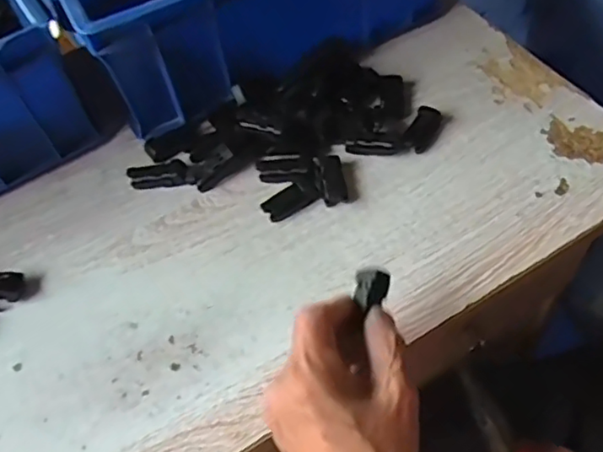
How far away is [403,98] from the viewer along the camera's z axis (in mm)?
541

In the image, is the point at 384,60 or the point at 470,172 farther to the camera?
the point at 384,60

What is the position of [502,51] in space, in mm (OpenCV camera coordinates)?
(191, -166, 561)

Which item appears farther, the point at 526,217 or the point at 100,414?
the point at 526,217

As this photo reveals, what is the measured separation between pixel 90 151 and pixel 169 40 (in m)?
0.137

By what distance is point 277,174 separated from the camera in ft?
1.639

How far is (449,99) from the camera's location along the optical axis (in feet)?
1.742

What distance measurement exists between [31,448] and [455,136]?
398 millimetres

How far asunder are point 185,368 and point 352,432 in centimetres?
15.7

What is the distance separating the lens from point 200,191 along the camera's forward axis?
1.657 feet

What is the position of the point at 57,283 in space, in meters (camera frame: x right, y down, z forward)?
(-0.186, 0.044, 0.469)

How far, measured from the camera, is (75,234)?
0.496m

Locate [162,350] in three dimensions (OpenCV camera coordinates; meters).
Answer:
(-0.098, 0.088, 0.430)

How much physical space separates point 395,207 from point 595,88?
0.619 meters

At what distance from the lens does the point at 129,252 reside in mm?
481

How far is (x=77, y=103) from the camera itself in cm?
51.2

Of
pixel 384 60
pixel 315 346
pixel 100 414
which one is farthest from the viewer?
pixel 384 60

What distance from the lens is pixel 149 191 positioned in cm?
51.3

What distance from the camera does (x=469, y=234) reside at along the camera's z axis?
45.0 cm

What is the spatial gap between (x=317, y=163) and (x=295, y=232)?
6.9 centimetres

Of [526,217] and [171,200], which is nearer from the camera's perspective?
[526,217]

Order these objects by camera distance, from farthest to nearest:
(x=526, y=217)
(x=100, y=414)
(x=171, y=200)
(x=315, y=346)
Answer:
(x=171, y=200) > (x=526, y=217) > (x=100, y=414) > (x=315, y=346)

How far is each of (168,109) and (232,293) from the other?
185 mm
